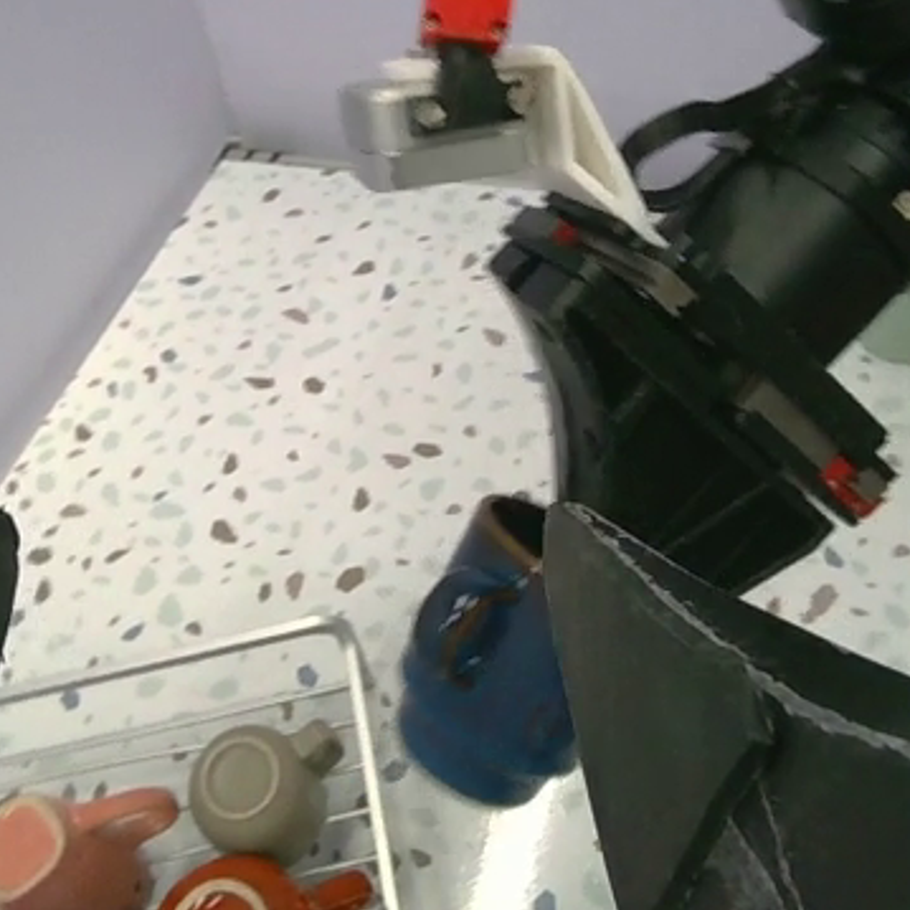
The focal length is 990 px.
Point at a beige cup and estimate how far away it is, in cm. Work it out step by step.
Location: (259, 776)
Edges: (192, 769), (326, 798)
Size in the image = √((326 - 192)² + (798 - 769)²) = 137 px
True size ≈ 7.0 cm
Distance from the camera = focal length × true size / size in the image = 990 × 7.0 / 137 = 50.6 cm
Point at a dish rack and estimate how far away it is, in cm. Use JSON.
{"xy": [84, 733], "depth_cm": 62.0}
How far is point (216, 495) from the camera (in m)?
0.723
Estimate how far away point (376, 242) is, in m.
0.872
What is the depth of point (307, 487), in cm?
71.2
